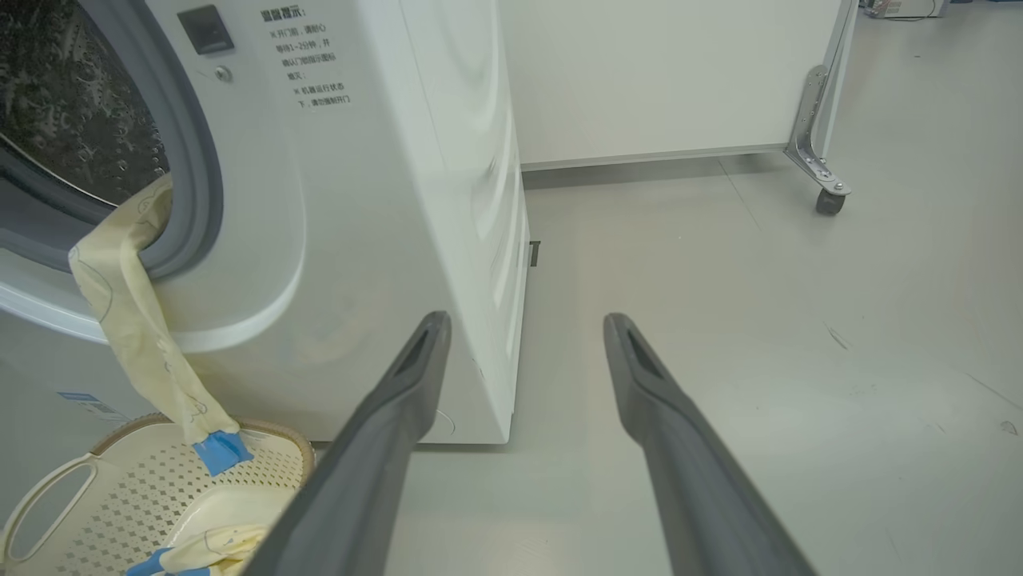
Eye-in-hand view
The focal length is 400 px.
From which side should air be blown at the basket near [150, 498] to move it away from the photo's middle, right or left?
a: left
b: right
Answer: b
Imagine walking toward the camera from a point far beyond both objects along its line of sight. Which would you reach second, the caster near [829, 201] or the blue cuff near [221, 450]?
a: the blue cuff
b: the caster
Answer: a
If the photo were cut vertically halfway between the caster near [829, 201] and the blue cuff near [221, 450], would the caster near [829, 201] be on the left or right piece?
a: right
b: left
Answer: a
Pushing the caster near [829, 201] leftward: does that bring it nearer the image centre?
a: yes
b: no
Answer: a
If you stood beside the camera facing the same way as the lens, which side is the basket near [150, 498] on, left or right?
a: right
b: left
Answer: b
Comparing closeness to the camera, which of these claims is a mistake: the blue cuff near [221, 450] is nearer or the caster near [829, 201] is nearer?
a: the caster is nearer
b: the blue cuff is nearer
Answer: a
